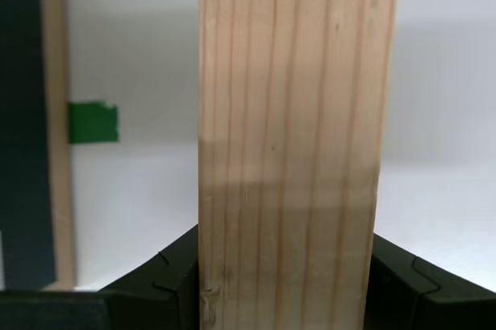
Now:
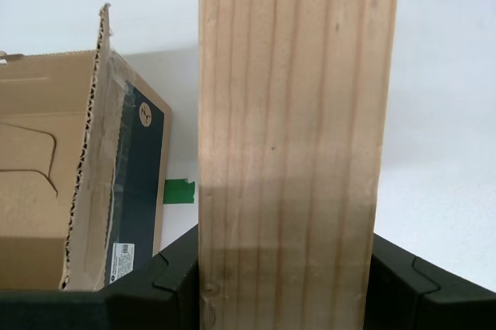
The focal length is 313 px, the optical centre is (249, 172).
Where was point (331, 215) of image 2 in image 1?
moved
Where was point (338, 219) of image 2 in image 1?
moved
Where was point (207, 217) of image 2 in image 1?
moved
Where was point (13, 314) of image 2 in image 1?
on the gripper
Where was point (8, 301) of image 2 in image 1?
on the gripper
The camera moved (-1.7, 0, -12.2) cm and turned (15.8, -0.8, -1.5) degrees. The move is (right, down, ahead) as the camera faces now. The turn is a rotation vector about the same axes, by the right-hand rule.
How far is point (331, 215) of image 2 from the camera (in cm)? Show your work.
Same point in image 1: it moved, so can't triangulate
Estimated depth: about 6.5 cm
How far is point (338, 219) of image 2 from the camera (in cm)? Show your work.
Same point in image 1: it moved, so can't triangulate
Estimated depth: about 6.5 cm
